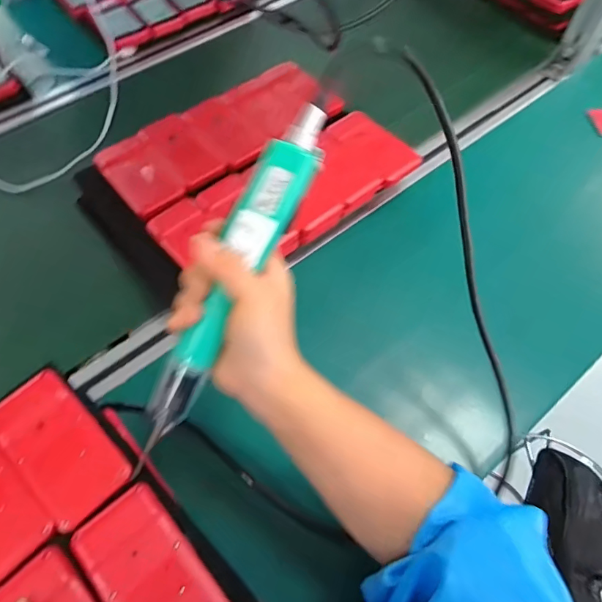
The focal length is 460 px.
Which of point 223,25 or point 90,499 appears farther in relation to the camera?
point 223,25

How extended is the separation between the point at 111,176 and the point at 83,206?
0.07 meters

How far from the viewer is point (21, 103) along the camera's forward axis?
0.70 metres

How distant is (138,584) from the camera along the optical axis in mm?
315

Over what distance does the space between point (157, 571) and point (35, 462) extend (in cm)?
12.8

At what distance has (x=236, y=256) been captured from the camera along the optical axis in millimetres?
291

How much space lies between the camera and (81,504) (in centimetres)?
34.2

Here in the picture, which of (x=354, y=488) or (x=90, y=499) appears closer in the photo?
(x=354, y=488)

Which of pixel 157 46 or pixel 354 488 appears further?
pixel 157 46

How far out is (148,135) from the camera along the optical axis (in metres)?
0.57

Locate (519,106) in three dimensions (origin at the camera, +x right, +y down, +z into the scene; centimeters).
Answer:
(33.6, -29.8, 70.0)

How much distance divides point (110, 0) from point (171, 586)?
0.89 meters

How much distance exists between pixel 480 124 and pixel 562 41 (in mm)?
204

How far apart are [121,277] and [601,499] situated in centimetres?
72.6

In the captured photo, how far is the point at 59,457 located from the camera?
35.5 cm

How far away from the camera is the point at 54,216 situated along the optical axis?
58.9 cm

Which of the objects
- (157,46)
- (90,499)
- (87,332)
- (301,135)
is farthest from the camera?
(157,46)

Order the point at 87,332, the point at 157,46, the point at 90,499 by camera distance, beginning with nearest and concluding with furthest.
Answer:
1. the point at 90,499
2. the point at 87,332
3. the point at 157,46

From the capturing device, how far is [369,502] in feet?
1.00

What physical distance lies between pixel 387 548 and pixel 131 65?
0.76 m

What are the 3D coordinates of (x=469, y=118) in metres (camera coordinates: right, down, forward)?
(0.253, -0.275, 0.687)

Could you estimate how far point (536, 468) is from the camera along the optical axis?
2.326 ft

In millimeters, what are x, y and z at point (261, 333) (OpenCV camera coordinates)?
(-25, 20, 285)
